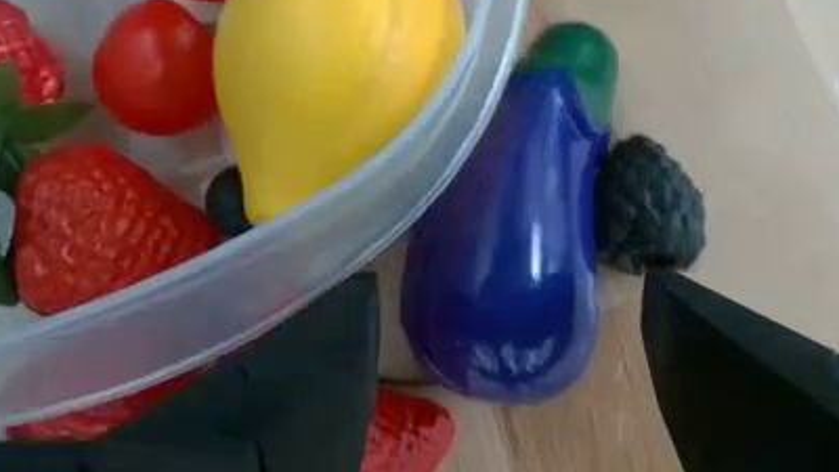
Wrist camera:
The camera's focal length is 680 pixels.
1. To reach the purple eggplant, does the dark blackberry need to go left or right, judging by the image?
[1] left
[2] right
[1] left
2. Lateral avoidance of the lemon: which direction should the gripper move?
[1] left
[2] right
[2] right
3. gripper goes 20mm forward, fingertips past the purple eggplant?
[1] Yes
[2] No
[1] Yes
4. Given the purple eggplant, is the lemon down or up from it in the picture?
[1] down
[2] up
[2] up
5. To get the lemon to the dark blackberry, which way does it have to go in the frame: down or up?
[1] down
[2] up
[1] down
